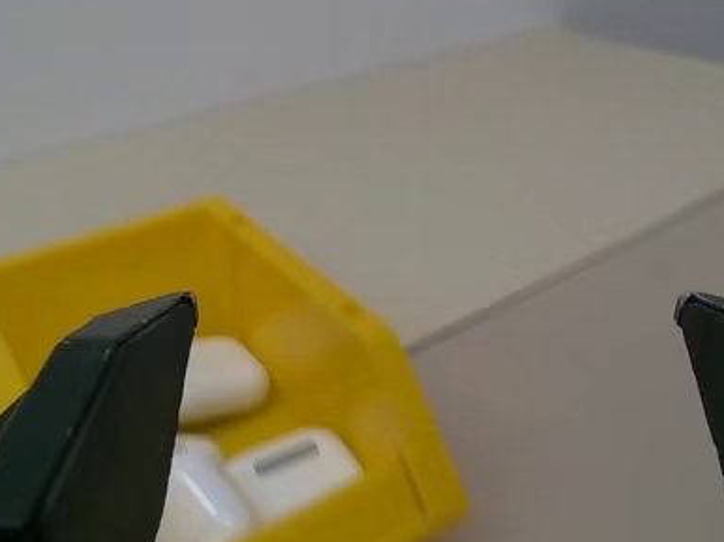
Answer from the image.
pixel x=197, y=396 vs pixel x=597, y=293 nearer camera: Pixel x=197, y=396.
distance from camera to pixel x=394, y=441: 23.2 cm.
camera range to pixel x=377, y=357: 23.5 cm.
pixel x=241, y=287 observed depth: 31.4 cm.
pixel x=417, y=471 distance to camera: 22.4 cm.
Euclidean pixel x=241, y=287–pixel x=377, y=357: 9.9 cm.
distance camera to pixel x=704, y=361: 9.7 cm.
